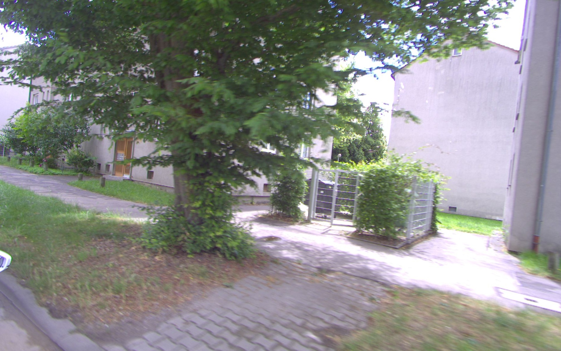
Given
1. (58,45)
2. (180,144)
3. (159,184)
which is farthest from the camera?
(159,184)

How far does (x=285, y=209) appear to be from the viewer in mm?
9523

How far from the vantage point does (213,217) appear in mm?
4370

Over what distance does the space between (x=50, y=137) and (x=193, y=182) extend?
16661 millimetres

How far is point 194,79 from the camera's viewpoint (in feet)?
8.38

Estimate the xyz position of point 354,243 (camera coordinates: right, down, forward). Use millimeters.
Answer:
(1734, 1385, 6870)

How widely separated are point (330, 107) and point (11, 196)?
8.25 metres

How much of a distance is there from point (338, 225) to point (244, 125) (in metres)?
6.04

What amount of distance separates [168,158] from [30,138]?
18.9m

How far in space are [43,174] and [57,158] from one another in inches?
198

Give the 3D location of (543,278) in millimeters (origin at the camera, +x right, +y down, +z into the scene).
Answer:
(5118, 1796, 5640)

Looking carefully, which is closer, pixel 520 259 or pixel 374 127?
pixel 374 127

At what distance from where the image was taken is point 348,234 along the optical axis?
781cm

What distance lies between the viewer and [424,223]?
9370mm

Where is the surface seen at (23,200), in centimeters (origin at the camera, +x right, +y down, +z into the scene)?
(-597, 37, 668)

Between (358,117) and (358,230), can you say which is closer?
(358,117)

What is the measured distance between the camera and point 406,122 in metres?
4.71

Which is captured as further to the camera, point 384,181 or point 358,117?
point 384,181

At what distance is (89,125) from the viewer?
4667 mm

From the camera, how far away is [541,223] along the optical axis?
7832 millimetres

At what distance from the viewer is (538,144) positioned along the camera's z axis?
26.0 feet

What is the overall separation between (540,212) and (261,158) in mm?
8076

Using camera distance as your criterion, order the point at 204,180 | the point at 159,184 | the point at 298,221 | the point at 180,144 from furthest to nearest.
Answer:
1. the point at 159,184
2. the point at 298,221
3. the point at 204,180
4. the point at 180,144
